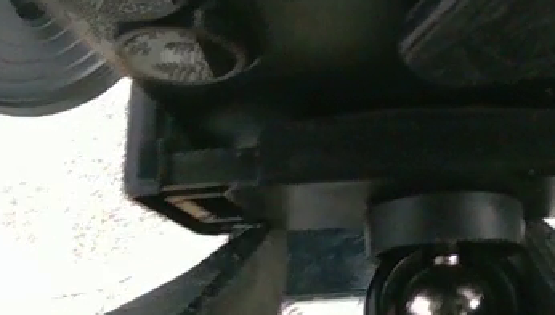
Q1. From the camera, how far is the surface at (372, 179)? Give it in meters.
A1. about 0.105m

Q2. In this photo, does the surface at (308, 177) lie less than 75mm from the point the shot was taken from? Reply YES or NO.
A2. NO

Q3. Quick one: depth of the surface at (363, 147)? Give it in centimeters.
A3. about 10.6cm

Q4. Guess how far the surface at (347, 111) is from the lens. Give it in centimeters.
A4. about 10.8cm

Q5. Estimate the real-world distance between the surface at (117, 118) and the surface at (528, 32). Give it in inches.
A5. about 12.8in

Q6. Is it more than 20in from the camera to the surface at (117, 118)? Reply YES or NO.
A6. NO

